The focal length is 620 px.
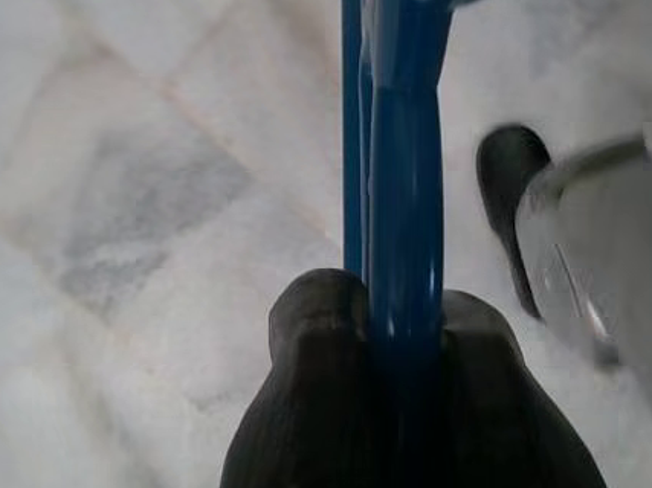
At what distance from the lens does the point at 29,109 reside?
0.693 meters

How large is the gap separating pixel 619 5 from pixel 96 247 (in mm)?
597

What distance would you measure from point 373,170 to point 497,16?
0.579m

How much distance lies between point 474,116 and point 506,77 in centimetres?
4.8

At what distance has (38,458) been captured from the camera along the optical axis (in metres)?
0.757

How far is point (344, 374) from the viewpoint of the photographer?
6.9 cm

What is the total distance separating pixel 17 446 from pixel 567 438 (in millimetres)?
841

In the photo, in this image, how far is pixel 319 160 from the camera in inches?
25.23

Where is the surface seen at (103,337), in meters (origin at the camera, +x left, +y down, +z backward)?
(0.262, 0.111, -0.724)

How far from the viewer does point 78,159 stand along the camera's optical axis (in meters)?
0.692

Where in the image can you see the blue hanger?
(406,183)

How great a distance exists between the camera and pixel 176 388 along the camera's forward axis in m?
0.707

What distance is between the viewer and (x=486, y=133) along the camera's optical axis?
60.9 centimetres

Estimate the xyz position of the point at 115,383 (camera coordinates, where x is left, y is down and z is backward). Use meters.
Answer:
(0.247, 0.164, -0.721)

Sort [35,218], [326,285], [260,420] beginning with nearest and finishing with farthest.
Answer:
[260,420], [326,285], [35,218]

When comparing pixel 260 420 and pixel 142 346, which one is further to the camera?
pixel 142 346

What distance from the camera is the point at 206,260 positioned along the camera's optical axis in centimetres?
68.2

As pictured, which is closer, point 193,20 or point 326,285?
point 326,285
